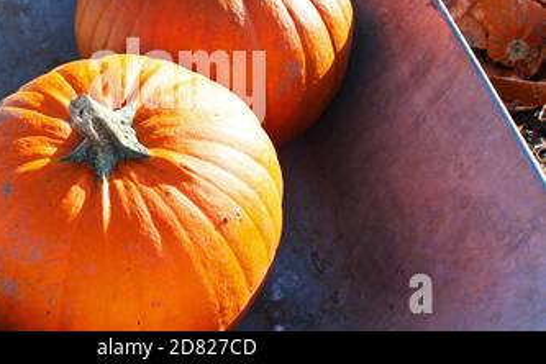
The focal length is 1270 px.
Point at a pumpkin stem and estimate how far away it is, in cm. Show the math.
Position in the image: (104, 135)
Opposite edges: (72, 100), (125, 159)
Apparent span = √((125 − 72)² + (159 − 100)²) = 79 px
Actual span ≈ 6.6 cm
Depth = focal length × actual span / apparent span = 1270 × 6.6 / 79 = 106.1 cm
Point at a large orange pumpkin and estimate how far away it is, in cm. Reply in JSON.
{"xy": [115, 200], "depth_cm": 105.9}
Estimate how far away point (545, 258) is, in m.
1.056
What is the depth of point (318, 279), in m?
1.304
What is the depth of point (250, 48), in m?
1.245
